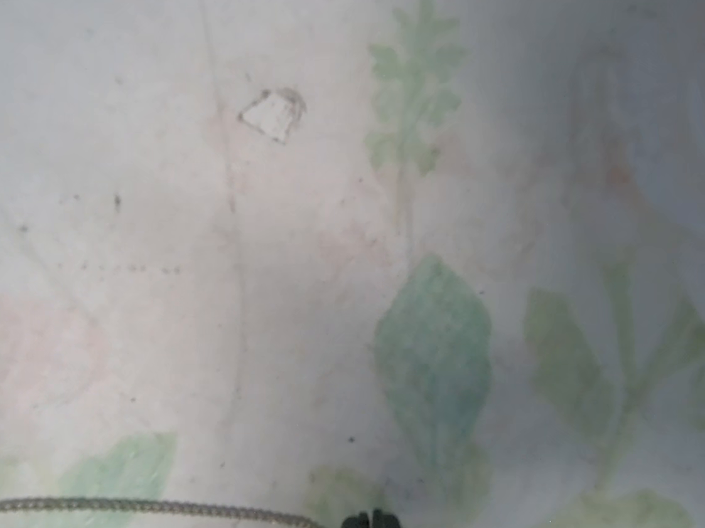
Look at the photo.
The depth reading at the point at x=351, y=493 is 10cm.
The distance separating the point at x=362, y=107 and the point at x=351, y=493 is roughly 9cm.
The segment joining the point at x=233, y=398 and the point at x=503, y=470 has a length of 7cm.
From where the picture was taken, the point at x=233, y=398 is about 10cm away.
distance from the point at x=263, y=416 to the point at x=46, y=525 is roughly 5cm
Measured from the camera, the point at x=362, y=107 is 10cm away.
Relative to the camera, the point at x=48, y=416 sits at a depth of 9cm.
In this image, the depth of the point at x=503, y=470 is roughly 11cm.
